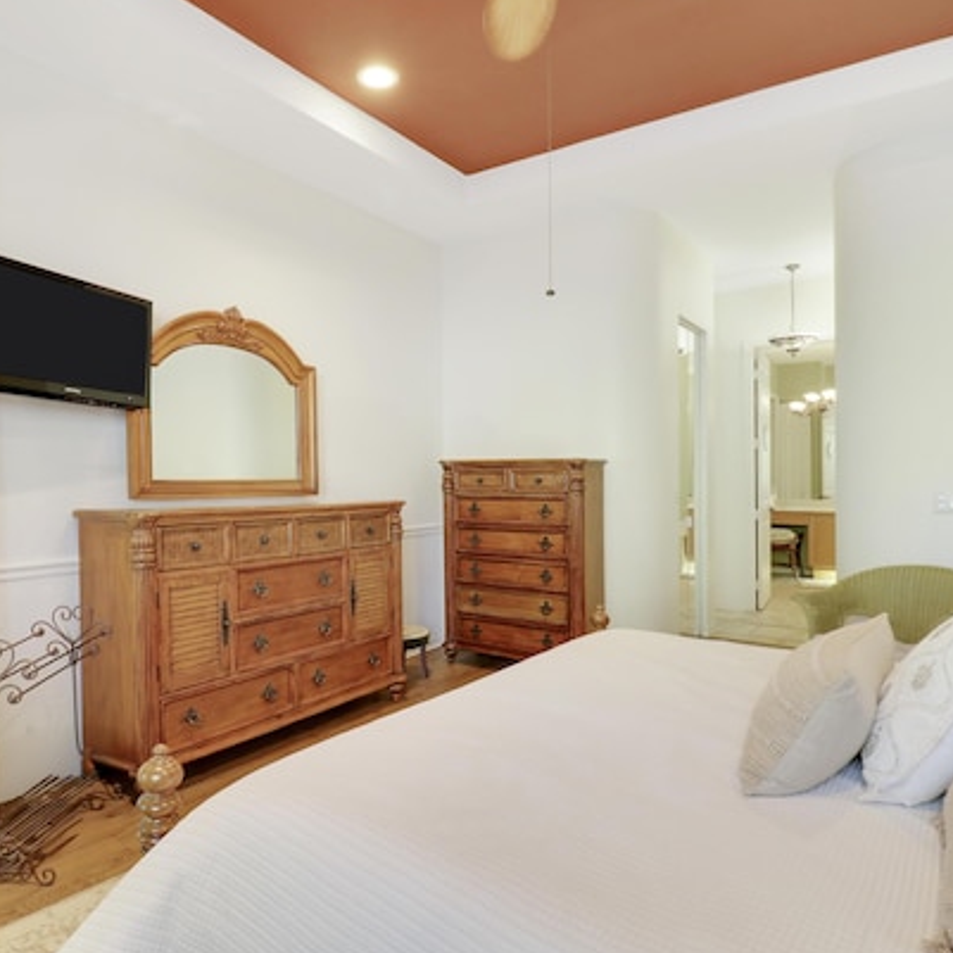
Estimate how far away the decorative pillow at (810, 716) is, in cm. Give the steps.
Edge pixels: (885, 614), (745, 794)
Physical size: about 39.2 cm
Apparent size = sqrt((885 - 745)^2 + (794 - 614)^2) = 228 px
Focal length: about 730 px
Depth = focal length * physical size / apparent size = 730 * 39.2 / 228 = 125.5 cm
